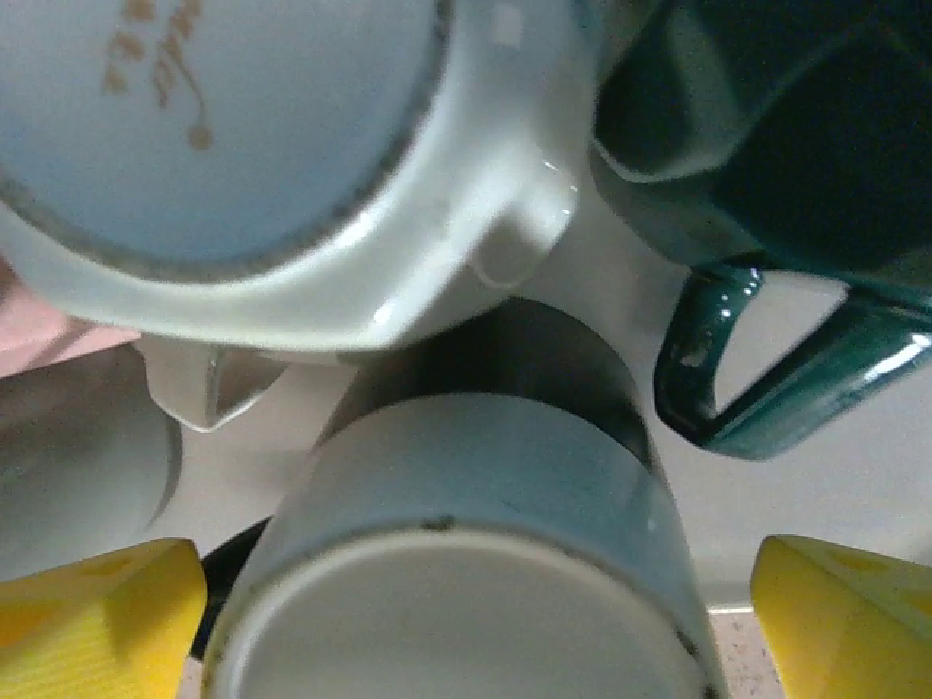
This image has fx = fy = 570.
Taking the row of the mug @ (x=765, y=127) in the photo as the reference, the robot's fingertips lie below it.
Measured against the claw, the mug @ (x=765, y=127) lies right.
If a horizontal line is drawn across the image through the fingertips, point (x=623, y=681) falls below it.
